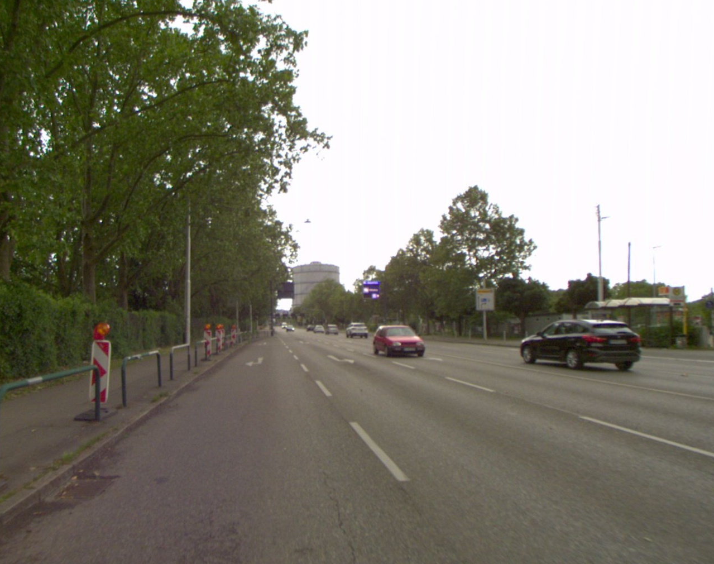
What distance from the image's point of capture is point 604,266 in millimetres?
35912

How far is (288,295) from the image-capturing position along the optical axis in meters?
71.2

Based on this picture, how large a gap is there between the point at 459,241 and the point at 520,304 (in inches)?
368

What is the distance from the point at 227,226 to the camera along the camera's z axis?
37599 millimetres

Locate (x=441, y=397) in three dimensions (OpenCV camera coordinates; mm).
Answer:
(1671, 2450, 10943)

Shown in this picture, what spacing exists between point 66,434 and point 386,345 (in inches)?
698

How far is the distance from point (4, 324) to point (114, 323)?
9336 millimetres

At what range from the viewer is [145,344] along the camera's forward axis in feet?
81.9

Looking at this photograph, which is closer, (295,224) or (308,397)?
(308,397)

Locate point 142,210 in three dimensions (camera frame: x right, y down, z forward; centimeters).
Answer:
(-799, -265, 1794)

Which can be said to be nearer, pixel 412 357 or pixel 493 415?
pixel 493 415

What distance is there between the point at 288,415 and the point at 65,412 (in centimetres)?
421

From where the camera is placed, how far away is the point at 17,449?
5.87 metres

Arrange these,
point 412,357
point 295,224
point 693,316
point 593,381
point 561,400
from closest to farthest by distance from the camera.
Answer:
point 561,400
point 593,381
point 412,357
point 693,316
point 295,224

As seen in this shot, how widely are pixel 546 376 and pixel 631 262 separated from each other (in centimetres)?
2438

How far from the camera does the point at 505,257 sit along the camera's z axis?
4851 centimetres

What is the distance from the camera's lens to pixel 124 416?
8.33 meters

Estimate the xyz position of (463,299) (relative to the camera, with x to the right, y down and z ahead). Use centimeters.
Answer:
(953, 185, 5072)

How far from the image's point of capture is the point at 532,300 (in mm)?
44397

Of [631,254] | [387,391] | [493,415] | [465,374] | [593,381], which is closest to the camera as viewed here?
[493,415]

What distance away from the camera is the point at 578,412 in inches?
362

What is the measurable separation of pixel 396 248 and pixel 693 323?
42.6m

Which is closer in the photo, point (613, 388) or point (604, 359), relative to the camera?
point (613, 388)
